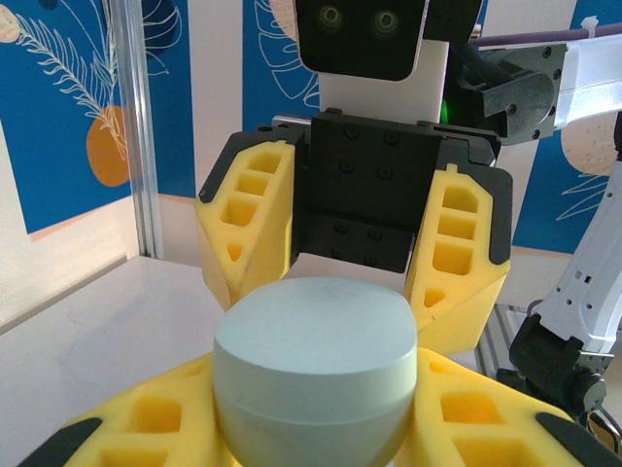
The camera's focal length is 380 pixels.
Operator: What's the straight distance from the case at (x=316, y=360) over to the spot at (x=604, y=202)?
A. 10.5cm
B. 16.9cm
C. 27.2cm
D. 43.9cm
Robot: D
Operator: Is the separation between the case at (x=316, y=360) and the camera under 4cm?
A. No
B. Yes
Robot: A
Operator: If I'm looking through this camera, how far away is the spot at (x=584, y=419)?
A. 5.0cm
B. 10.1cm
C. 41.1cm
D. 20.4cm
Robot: C
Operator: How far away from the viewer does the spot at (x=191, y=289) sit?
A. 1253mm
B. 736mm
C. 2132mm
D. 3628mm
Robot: B
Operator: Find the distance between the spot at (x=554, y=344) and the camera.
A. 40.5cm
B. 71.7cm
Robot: A
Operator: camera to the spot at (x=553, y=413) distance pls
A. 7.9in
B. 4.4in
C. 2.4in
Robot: C
